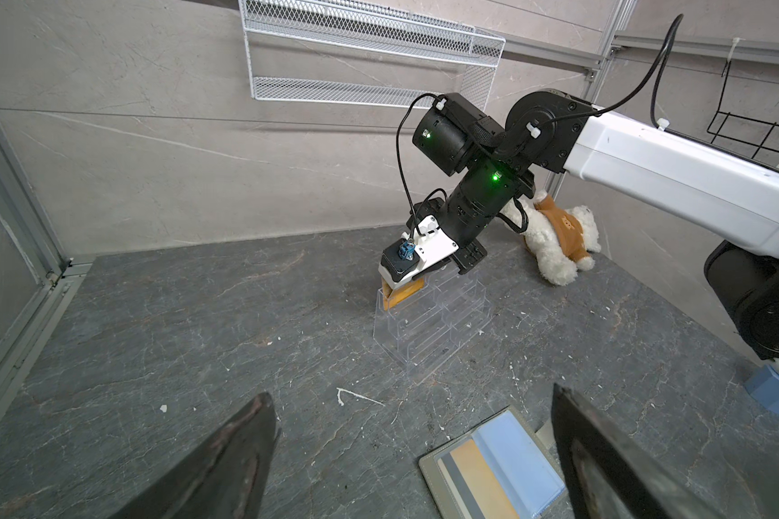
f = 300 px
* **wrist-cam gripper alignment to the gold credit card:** 7.4 centimetres to the right, 29.5 centimetres down
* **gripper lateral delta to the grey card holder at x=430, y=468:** 1.5 centimetres to the right
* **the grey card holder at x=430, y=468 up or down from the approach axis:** down
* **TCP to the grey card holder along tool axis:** 13.7 centimetres
